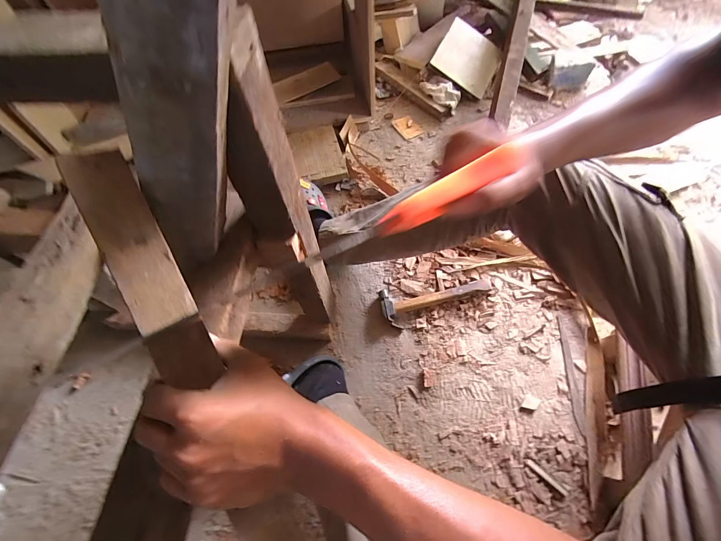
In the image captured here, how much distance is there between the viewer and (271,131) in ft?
0.890

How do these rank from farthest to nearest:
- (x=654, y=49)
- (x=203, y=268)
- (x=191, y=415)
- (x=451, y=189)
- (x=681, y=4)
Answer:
(x=681, y=4) > (x=654, y=49) > (x=203, y=268) > (x=451, y=189) > (x=191, y=415)

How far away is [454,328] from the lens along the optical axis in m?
0.678

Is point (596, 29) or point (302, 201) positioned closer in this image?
point (302, 201)

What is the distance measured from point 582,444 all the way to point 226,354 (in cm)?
63.6

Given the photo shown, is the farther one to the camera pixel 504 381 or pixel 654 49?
pixel 654 49

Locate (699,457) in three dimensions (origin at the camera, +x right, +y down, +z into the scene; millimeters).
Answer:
(322, 178, 299)

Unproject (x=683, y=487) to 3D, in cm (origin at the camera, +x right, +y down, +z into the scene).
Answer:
(29.8, 20.0, 29.0)

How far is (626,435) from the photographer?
1.790 ft

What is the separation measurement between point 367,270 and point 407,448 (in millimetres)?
379

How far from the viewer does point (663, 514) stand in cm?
28.3

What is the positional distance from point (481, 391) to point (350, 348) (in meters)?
0.274

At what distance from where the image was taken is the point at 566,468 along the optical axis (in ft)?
1.786

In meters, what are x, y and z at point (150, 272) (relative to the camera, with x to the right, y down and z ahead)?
(-0.151, 0.001, 0.227)

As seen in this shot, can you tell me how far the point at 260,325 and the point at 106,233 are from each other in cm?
44.7

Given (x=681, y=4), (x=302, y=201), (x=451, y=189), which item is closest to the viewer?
(x=451, y=189)

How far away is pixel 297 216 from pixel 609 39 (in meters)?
1.483

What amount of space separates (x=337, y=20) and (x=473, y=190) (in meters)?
1.226

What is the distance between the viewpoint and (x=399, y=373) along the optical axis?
64.0cm

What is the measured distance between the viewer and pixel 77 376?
2.143 feet

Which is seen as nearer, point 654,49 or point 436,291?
point 436,291

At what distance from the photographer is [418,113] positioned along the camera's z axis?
3.277 ft

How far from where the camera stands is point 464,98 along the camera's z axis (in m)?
1.025
